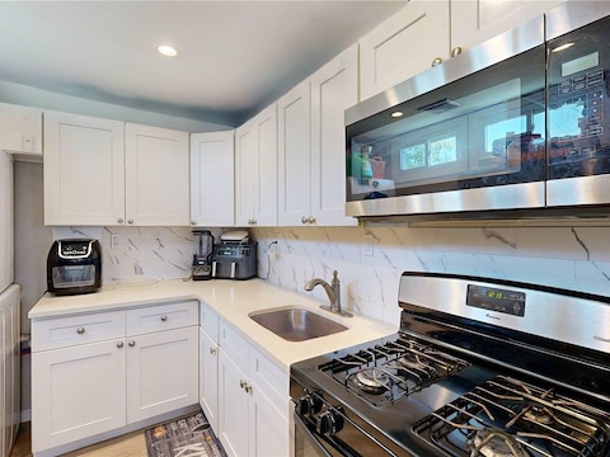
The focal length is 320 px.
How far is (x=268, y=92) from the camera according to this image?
2368 millimetres

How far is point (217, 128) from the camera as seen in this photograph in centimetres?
298

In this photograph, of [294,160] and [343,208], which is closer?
[343,208]

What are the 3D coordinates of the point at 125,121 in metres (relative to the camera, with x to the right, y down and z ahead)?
(-1.44, -0.86, 2.53)

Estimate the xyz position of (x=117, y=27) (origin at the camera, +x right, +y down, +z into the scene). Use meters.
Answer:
(-0.94, -1.00, 1.57)

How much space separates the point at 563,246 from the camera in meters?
0.99

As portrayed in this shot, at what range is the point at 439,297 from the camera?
1186mm

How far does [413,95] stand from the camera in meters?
0.98

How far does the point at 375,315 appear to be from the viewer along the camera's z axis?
5.33ft

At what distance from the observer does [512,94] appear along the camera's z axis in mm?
773

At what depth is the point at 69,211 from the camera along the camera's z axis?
213 centimetres

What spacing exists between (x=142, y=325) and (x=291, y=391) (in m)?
1.38

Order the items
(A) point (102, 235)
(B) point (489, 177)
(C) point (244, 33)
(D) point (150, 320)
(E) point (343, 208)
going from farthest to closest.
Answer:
(A) point (102, 235) > (D) point (150, 320) > (C) point (244, 33) > (E) point (343, 208) > (B) point (489, 177)

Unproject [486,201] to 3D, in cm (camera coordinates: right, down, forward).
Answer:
(46, -7, 81)

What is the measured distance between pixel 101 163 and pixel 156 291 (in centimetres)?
99

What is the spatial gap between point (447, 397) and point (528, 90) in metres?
0.80

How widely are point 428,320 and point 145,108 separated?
2.66 m

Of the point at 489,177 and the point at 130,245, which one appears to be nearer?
the point at 489,177

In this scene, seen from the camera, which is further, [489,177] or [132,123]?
[132,123]

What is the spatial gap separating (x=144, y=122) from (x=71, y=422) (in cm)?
217

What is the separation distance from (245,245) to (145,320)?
97cm

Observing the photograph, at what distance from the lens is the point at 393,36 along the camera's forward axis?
1.15 meters

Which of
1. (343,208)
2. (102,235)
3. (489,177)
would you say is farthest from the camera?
(102,235)
